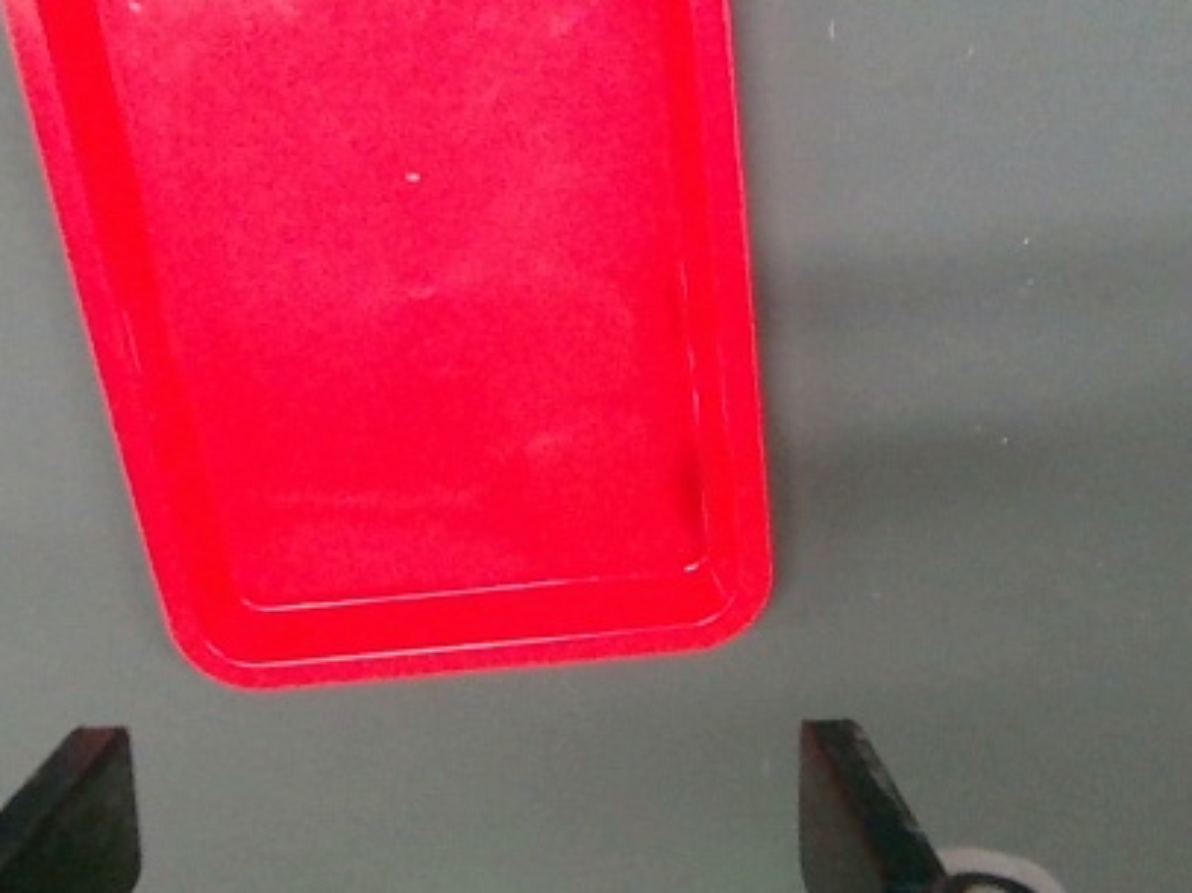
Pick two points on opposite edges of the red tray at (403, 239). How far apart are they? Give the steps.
True size ≈ 26.7 cm
Edge pixels: (79, 303), (746, 220)
Size in pixels = √((746 - 79)² + (303 - 220)²) = 672 px
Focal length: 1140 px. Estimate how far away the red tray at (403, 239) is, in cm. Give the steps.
Distance from the camera = focal length × true size / size in pixels = 1140 × 26.7 / 672 = 45.3 cm
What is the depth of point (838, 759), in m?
0.136
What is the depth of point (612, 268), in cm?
46.7
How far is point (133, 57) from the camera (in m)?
0.447
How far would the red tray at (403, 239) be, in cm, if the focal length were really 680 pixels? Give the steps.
Distance from the camera = focal length × true size / size in pixels = 680 × 26.7 / 672 = 27.0 cm
